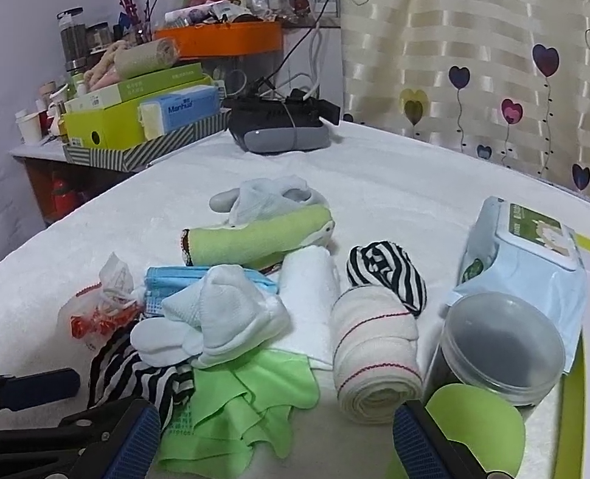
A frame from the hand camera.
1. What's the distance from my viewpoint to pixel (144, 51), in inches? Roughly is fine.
26 inches
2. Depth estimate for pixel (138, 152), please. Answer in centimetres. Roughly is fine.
54 centimetres
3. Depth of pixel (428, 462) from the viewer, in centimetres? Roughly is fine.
8 centimetres
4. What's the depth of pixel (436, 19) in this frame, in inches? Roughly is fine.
23 inches
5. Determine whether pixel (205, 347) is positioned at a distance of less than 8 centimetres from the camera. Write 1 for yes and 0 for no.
0
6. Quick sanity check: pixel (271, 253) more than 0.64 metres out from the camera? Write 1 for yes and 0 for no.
0
